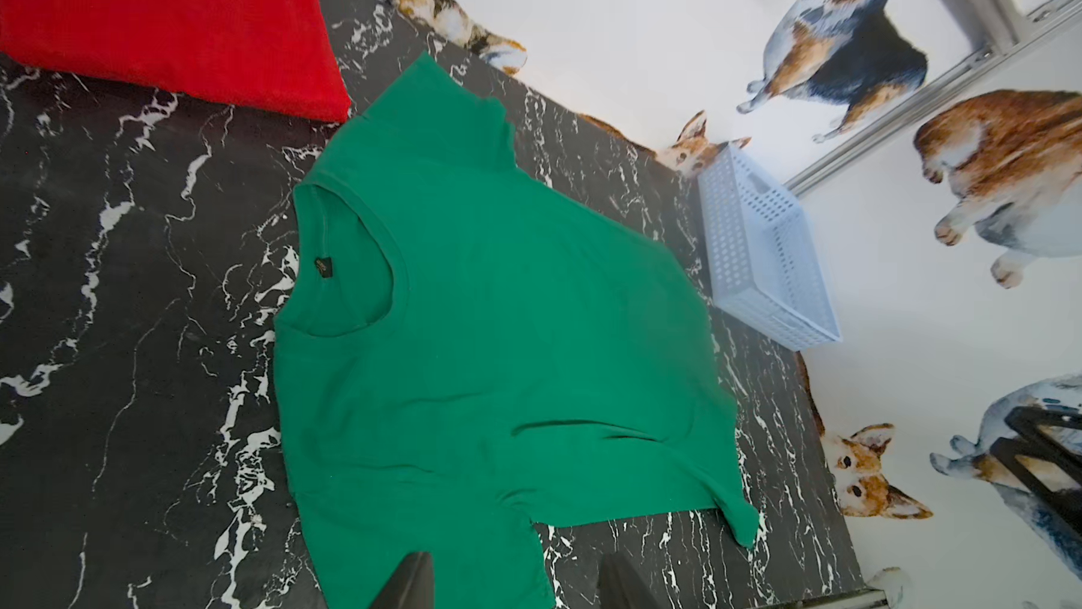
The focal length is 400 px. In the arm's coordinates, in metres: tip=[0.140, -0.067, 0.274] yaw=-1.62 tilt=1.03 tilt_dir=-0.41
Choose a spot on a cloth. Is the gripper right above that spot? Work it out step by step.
Cloth: pixel (498, 390)
Going straight down, the gripper lands at: (340, 563)
Error right in the picture: about 0.127 m
Error up in the picture: about 0.149 m
Picture right, in the arm's axes = (cos(yaw), sin(yaw)) = (cos(-1.62), sin(-1.62)) = (-0.049, -0.999)
Picture up, in the arm's axes = (-sin(yaw), cos(yaw)) = (0.999, -0.049)
Move = error right * picture right + error up * picture up = 0.127 * (-0.049, -0.999) + 0.149 * (0.999, -0.049) = (0.143, -0.134) m
New position = tip + move = (0.140, -0.067) + (0.143, -0.134) = (0.283, -0.201) m
Distance to move = sqrt(0.143^2 + (-0.134)^2) = 0.196 m
Lined up (within 0.02 m)? 0.196 >= 0.02, so no
